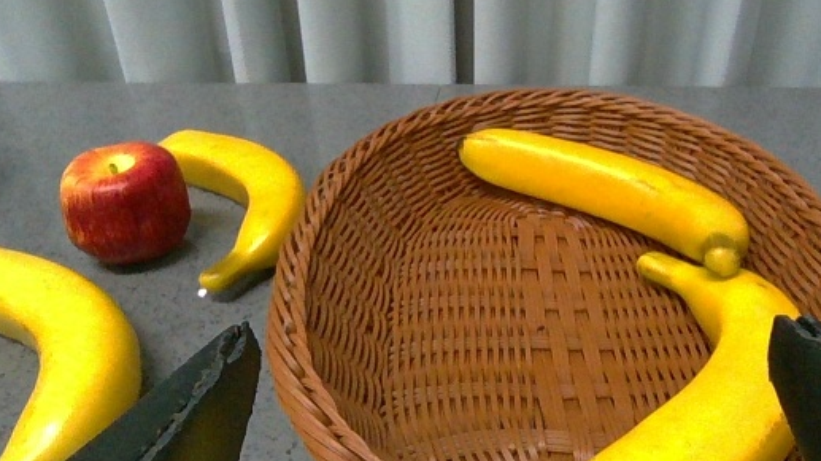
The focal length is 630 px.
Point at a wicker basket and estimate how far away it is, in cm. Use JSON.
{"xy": [469, 333], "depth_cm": 31.4}
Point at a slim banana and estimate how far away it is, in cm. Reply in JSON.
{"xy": [639, 194], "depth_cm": 35.6}
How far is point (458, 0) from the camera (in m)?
0.63
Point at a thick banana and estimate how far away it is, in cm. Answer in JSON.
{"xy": [27, 298], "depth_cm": 30.1}
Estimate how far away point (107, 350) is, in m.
0.27
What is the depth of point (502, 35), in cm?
63.3
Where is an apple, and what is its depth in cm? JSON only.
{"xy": [123, 193], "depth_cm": 35.2}
